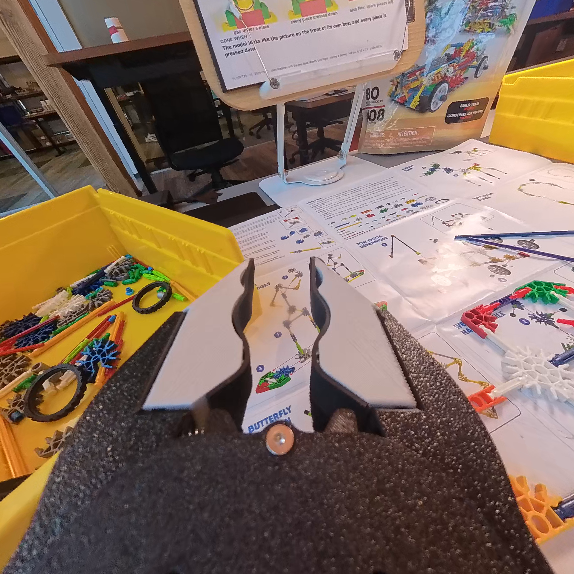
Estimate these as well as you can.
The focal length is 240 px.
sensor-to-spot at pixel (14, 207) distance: 299.5 centimetres
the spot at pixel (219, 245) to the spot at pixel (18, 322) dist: 28.3 centimetres
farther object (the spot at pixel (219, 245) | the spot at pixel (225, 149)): the spot at pixel (225, 149)
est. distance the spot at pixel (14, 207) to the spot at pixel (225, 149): 317.2 centimetres
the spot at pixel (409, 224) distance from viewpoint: 31.8 centimetres
